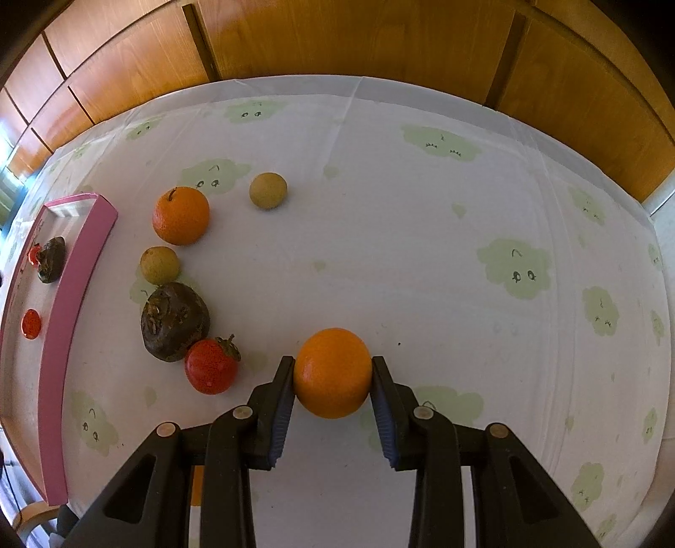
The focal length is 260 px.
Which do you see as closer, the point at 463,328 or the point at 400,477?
the point at 400,477

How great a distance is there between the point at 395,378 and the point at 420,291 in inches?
1.97

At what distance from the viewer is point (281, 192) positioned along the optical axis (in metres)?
0.151

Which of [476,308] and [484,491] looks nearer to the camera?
[484,491]

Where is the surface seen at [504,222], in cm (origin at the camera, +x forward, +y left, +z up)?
(15.3, -12.4, 5.2)

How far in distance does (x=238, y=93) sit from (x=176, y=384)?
0.298 metres

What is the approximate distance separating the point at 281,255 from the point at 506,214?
16.4cm

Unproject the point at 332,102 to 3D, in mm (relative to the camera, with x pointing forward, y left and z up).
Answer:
(198, 1, 184)

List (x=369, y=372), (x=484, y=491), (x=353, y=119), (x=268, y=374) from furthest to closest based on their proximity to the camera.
1. (x=353, y=119)
2. (x=268, y=374)
3. (x=369, y=372)
4. (x=484, y=491)

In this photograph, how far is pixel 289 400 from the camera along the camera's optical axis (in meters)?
0.096

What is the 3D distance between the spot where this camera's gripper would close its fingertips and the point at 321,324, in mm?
23

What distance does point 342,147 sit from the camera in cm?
17.6

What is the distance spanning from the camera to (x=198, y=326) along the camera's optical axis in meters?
0.120

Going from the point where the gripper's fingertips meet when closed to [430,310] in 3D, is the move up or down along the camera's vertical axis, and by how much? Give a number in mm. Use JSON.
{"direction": "up", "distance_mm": 28}

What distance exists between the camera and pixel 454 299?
13.7cm

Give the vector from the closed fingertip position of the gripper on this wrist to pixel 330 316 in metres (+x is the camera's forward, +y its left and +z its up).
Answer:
(0.007, 0.003, 0.025)

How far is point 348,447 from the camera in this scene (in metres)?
0.114

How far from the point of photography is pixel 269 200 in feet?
0.493

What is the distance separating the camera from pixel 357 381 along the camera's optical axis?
96 mm

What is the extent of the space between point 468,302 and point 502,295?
2.7cm

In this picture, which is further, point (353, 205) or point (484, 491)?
point (353, 205)

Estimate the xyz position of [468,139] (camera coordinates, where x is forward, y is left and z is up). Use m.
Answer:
(0.181, -0.123, 0.141)

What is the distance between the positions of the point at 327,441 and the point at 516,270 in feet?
0.513

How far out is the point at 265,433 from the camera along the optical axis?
0.225 feet

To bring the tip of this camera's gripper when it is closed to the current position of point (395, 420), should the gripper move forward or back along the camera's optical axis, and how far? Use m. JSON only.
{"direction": "back", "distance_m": 0.055}

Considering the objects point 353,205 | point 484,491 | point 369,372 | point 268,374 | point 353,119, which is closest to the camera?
point 484,491

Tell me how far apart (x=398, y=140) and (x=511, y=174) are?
0.348ft
